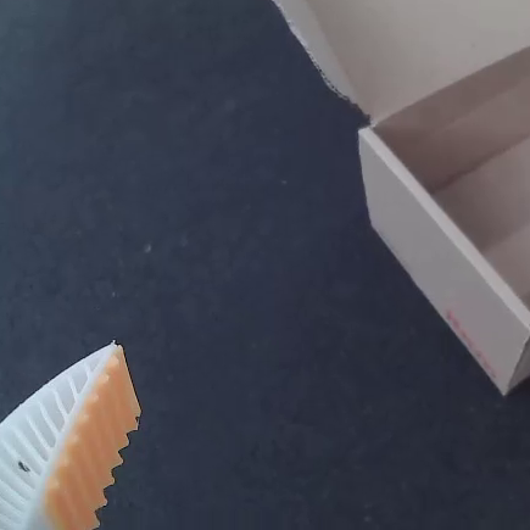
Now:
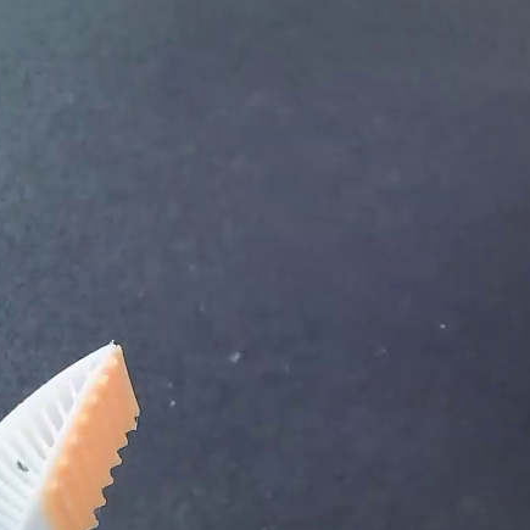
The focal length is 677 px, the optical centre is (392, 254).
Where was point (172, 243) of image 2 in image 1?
[93, 198]
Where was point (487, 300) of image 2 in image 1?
[313, 156]
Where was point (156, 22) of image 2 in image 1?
[54, 78]
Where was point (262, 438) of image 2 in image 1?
[177, 293]
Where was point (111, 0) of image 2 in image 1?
[21, 76]
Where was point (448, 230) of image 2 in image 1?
[275, 124]
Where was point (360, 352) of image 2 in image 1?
[231, 216]
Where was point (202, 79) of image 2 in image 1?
[93, 99]
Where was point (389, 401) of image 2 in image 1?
[258, 240]
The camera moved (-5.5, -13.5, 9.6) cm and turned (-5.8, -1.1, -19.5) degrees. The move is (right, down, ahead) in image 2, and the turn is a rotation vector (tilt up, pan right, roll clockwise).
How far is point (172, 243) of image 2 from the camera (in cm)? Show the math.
Match in image 1: (93, 198)
Lens distortion: too large to triangulate
Depth by eye ~ 30.6 cm
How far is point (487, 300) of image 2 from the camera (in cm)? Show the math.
Match in image 1: (313, 156)
Lens distortion: small
Without the rotation = (313, 156) rotated by (5.8, 1.1, 19.5) degrees = (374, 67)
Disparity in y = 67 - 300 = -233 px
Pixels from centre = 67 - 254 = -187 px
Depth = (focal length * move down - pixels from centre * move ahead) / disparity = (677 * (-13.5) - (-187) * 9.6) / (-233) = (-9139.5 - (-1795.2)) / (-233) = -7344.3 / (-233) = 31.5 cm
